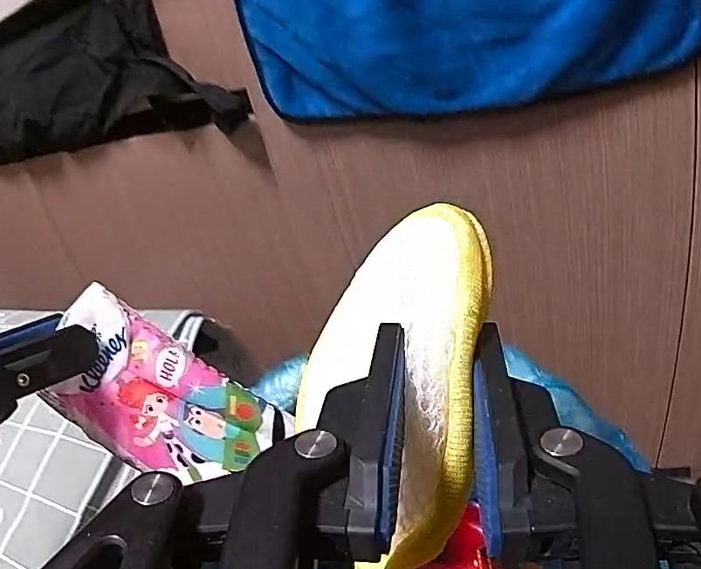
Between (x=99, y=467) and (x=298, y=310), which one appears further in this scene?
(x=298, y=310)

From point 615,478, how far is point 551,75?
12.85 inches

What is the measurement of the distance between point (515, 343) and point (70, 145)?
1.816 feet

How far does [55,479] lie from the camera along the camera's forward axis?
0.296 metres

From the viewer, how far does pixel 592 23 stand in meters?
0.295

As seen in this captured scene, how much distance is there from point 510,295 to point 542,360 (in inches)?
3.66

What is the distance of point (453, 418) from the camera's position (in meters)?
0.107

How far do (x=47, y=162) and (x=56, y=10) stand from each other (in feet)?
0.733

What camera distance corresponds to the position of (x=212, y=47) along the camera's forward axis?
1.409ft

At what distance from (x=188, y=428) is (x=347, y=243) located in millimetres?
319

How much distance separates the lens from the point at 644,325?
44.7 centimetres

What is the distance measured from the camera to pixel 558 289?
45.4 centimetres

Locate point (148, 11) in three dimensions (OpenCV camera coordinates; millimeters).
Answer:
(-195, -238, 423)

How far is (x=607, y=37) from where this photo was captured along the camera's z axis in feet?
0.975

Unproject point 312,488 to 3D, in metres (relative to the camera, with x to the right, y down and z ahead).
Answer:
(-0.006, 0.031, 0.077)

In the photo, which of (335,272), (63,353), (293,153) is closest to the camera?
(63,353)

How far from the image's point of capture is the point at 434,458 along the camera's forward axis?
10.7cm

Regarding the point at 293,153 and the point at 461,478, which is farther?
the point at 293,153

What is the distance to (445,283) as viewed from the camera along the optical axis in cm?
12.2

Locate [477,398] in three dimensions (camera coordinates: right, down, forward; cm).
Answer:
(2.4, 2.3, 10.4)

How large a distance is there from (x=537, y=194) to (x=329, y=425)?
1.175 feet

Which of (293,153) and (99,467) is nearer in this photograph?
(99,467)

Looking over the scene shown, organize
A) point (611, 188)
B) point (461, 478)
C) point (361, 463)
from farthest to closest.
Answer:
point (611, 188), point (461, 478), point (361, 463)
